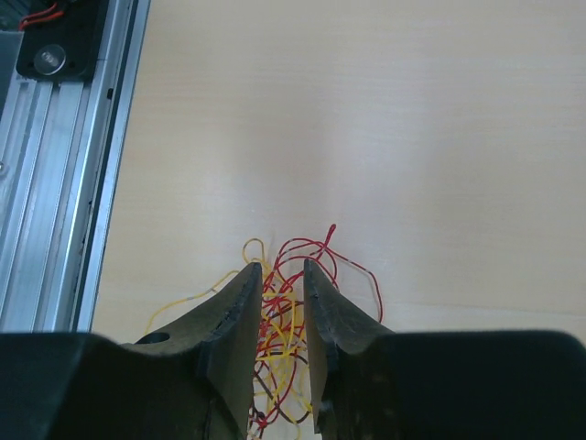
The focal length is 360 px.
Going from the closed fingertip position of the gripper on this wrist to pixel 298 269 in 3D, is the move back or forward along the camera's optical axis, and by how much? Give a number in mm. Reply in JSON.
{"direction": "forward", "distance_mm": 123}

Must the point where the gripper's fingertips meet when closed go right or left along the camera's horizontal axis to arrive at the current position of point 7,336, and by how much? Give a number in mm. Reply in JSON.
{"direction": "left", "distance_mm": 22}

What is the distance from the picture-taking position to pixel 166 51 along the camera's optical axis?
0.324 meters

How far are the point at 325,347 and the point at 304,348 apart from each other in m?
0.201

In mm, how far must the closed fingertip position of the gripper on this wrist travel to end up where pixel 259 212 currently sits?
140

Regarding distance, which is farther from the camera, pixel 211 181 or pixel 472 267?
pixel 211 181

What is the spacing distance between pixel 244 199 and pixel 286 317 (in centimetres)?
9.7

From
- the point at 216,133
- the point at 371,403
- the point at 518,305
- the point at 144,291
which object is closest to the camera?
the point at 371,403

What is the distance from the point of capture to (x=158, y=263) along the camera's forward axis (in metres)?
0.284

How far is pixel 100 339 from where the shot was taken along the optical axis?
38mm

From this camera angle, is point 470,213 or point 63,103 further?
point 63,103

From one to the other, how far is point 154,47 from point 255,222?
0.630ft

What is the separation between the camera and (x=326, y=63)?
0.305 meters

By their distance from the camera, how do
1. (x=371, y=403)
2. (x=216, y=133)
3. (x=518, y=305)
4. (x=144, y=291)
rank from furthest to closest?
1. (x=216, y=133)
2. (x=144, y=291)
3. (x=518, y=305)
4. (x=371, y=403)

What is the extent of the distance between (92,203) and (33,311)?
9.6 centimetres

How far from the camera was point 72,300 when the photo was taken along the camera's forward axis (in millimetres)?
283

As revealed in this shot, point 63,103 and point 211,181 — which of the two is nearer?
point 211,181

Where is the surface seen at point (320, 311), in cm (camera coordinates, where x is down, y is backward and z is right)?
(2.3, -9.3, 0.7)

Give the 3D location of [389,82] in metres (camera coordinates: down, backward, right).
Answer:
(-0.116, -0.296, 0.078)

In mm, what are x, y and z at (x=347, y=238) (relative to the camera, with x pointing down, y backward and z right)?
(12, -273, 40)

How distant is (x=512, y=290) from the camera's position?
0.254 m

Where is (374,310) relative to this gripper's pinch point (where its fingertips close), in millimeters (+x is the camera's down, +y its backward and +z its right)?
(44, -111, 63)

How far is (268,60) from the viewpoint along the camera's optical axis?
311 millimetres

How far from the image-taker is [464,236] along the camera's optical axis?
26.5 cm

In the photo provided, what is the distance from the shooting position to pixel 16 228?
30.1cm

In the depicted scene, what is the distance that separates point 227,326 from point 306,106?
24.7 centimetres

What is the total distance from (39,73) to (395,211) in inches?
12.95
